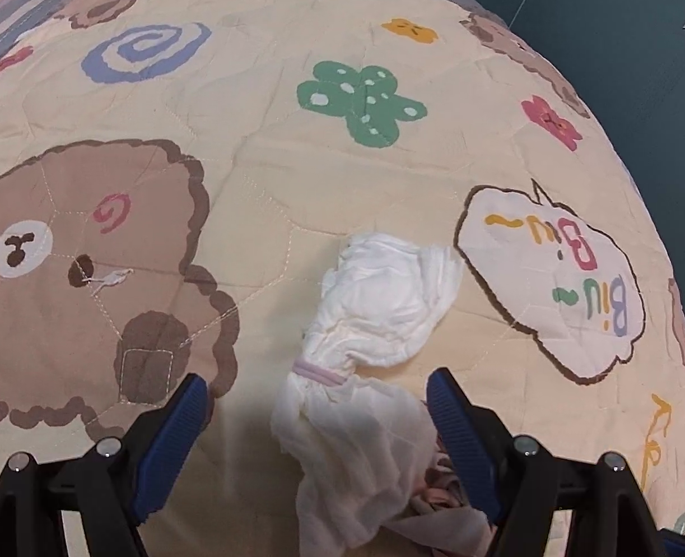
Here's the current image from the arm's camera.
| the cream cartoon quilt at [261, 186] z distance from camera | 0.174 m |
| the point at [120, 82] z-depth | 0.189 m |
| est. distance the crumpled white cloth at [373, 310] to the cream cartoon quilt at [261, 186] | 0.090 m |
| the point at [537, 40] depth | 0.954 m |
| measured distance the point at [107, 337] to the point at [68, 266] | 0.047 m |
